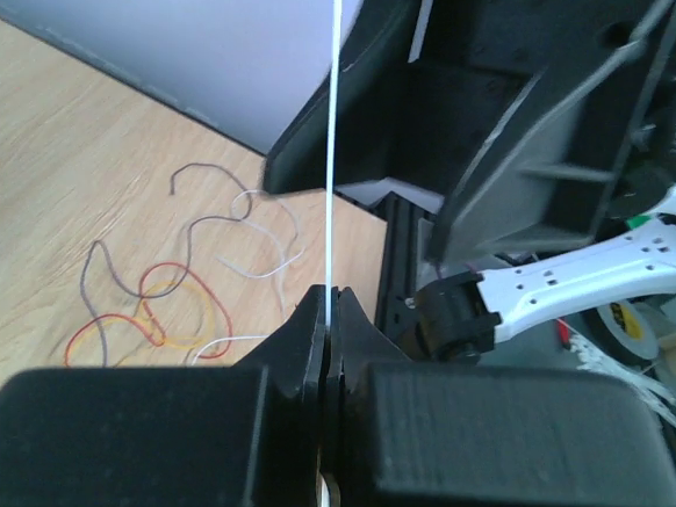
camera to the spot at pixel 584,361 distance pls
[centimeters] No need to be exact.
About 74 cm.
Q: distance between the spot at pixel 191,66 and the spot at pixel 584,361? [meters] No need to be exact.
Roughly 0.77 m in a straight line.
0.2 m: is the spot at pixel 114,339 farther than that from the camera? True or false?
True.
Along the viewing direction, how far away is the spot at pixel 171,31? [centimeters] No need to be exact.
63 cm, roughly.
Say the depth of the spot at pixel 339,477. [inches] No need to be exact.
That's 3 in.
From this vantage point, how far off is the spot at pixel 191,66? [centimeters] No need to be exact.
The spot at pixel 191,66 sits about 66 cm away.
